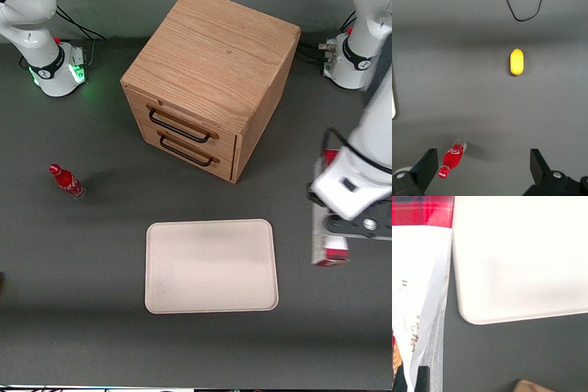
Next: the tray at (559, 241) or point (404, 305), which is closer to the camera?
Point (404, 305), I think.
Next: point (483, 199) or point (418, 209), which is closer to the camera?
Point (418, 209), I think.
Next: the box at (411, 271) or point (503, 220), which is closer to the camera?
The box at (411, 271), I think.
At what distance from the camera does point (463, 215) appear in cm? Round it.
I'd estimate 53 centimeters.
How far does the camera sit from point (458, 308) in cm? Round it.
I'd estimate 56 centimeters.
